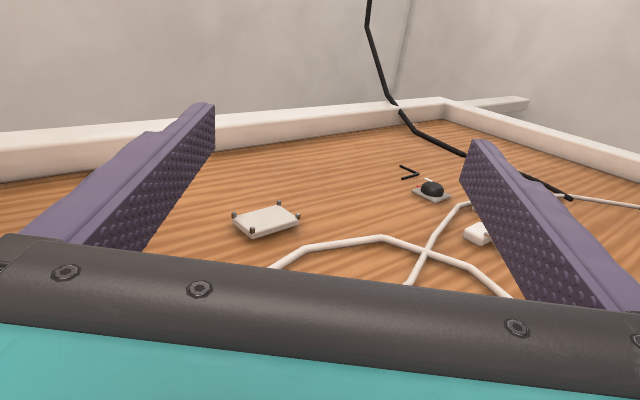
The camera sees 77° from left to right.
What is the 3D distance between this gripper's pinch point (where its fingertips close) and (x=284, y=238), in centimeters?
39.3

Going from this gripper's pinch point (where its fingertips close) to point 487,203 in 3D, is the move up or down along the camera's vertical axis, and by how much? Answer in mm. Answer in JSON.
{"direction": "down", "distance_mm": 31}

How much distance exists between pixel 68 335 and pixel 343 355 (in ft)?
0.139

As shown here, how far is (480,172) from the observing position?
0.184 metres

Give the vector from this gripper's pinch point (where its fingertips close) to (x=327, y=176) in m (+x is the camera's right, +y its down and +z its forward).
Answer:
(0.004, -0.018, 0.607)

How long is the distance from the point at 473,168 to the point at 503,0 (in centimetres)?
253.6

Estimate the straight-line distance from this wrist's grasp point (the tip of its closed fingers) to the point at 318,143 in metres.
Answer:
0.796

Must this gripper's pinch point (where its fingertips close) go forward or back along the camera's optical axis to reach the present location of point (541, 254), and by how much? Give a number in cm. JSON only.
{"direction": "back", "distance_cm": 7.8}

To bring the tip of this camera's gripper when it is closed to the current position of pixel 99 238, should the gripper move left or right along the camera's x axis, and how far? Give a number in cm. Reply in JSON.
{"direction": "left", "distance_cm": 6.8}

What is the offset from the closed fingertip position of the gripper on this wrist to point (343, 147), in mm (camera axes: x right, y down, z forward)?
(47, -100, 785)

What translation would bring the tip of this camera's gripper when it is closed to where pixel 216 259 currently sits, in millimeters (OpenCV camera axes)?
(-144, 106, 312)

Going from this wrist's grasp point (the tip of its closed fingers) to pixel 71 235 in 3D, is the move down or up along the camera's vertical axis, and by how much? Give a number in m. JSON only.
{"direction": "down", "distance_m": 0.038}

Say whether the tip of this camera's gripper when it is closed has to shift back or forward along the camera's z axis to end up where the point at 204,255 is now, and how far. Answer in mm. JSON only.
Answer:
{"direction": "forward", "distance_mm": 317}

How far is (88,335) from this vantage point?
0.062m

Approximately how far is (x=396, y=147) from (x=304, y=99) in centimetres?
148.3

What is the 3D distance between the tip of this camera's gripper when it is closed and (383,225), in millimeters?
467

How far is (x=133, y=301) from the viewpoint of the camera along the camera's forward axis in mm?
68

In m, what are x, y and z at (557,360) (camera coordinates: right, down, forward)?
(0.040, 0.027, 0.069)

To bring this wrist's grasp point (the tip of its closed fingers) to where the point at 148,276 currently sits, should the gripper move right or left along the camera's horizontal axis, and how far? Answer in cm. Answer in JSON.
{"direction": "left", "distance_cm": 4.2}

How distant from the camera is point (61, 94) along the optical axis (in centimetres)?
158.1
